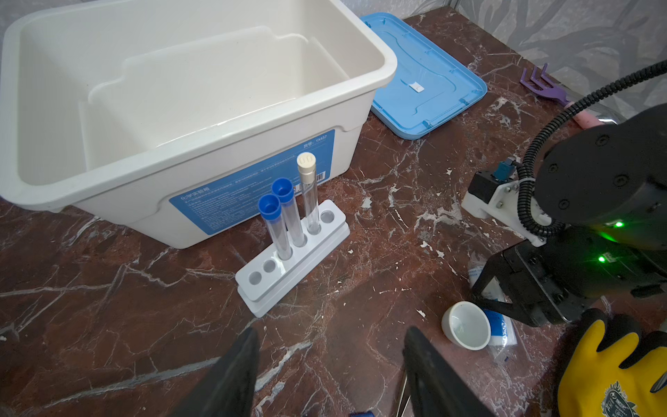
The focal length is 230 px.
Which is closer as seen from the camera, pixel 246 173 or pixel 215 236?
pixel 246 173

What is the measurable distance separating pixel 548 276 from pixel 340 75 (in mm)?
306

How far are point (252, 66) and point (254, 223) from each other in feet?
0.764

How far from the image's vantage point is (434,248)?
0.334 m

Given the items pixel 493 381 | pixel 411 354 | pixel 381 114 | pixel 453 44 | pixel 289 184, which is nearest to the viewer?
pixel 411 354

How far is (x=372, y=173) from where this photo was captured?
15.20 inches

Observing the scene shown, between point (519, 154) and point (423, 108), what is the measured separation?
18.8 centimetres

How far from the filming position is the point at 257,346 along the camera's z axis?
96 millimetres

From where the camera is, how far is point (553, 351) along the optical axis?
0.931 feet

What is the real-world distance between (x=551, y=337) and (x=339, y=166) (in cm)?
34.0

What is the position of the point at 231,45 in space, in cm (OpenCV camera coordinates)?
(-14.4, -21.7, 33.5)

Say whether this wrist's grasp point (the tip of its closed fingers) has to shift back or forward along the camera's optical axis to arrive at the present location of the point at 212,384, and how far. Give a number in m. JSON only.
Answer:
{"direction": "back", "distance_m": 0.029}

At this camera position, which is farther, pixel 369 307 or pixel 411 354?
pixel 369 307

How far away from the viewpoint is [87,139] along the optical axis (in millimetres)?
241

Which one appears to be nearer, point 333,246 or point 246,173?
point 246,173

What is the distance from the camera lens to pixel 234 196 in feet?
0.865

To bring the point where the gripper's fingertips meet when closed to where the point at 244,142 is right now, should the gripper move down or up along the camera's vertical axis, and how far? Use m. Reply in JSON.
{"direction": "up", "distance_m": 0.104}

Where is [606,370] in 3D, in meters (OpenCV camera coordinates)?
(0.298, 0.166, 0.254)

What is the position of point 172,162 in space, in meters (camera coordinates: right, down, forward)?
(-0.118, -0.031, 0.173)

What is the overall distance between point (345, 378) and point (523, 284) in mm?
200

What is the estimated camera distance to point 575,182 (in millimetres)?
146

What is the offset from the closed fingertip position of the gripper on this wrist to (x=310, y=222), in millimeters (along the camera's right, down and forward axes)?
(-24, -35, 169)

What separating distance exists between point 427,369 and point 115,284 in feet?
1.217

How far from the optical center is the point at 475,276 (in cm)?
31.7

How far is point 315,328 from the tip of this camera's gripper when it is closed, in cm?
20.5

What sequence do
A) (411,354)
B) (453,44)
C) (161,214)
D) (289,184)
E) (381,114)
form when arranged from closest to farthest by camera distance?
(411,354), (289,184), (161,214), (381,114), (453,44)

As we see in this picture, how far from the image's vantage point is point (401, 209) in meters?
0.359
